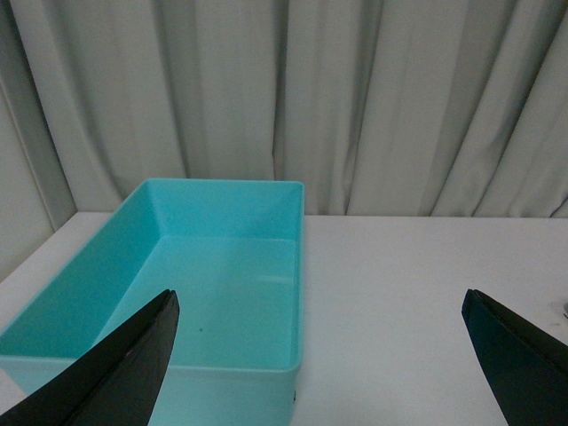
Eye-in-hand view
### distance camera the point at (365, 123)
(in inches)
Roughly 20.8 in.

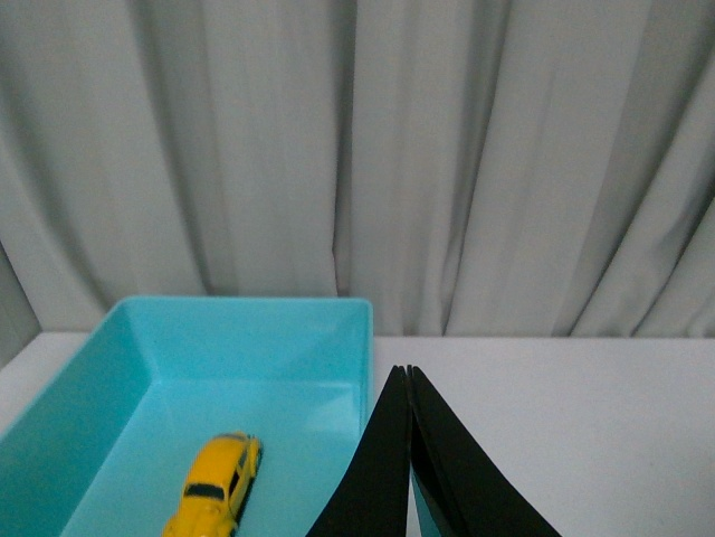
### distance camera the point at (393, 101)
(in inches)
Roughly 15.0 in.

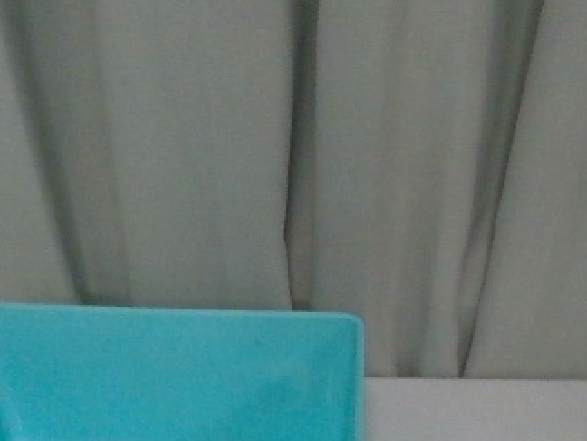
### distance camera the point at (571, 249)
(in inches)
Roughly 18.3 in.

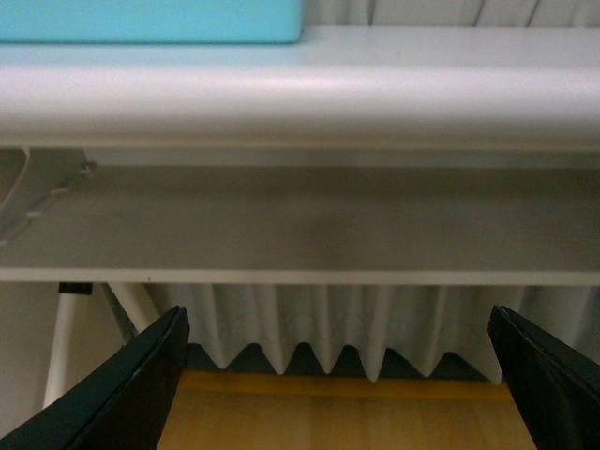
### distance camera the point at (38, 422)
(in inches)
Roughly 2.4 in.

